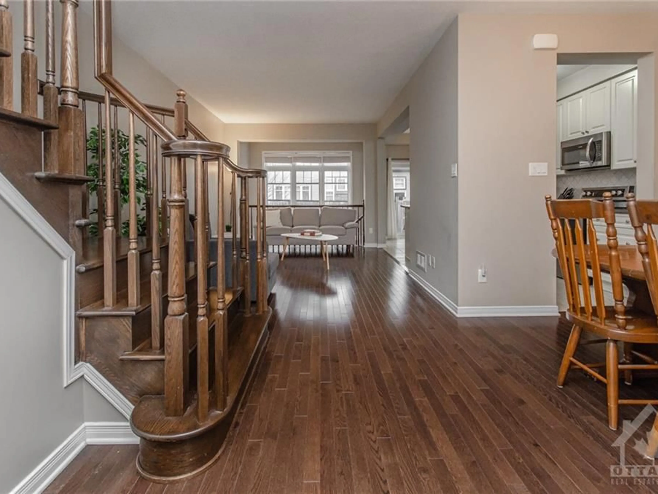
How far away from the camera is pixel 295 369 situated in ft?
7.62

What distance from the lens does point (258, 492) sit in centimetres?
131

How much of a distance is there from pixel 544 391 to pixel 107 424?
2005 mm

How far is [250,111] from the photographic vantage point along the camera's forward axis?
282 inches

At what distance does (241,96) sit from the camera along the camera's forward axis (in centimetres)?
614

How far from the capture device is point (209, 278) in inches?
105

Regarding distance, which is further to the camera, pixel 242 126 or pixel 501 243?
pixel 242 126

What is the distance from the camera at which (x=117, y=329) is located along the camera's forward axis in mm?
1570

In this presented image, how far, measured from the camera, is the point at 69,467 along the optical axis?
1454 millimetres

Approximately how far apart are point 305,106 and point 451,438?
20.3 ft

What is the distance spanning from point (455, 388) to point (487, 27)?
2.94 m

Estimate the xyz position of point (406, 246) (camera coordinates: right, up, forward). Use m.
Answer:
(1.14, 0.01, 5.94)

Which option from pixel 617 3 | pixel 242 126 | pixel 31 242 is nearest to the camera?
pixel 31 242

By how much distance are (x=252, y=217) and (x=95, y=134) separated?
4.98 m

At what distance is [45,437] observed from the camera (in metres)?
1.37

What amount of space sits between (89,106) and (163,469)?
342cm

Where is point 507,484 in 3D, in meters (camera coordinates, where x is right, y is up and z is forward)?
(0.59, -0.79, 1.35)

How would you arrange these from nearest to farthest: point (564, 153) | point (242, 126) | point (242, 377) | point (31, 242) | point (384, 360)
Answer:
1. point (31, 242)
2. point (242, 377)
3. point (384, 360)
4. point (564, 153)
5. point (242, 126)

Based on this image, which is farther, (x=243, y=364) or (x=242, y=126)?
(x=242, y=126)

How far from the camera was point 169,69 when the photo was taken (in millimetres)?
4801

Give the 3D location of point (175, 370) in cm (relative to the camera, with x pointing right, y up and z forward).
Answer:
(-55, -44, 143)

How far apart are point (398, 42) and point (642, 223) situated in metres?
3.31

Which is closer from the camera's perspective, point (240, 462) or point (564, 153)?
point (240, 462)
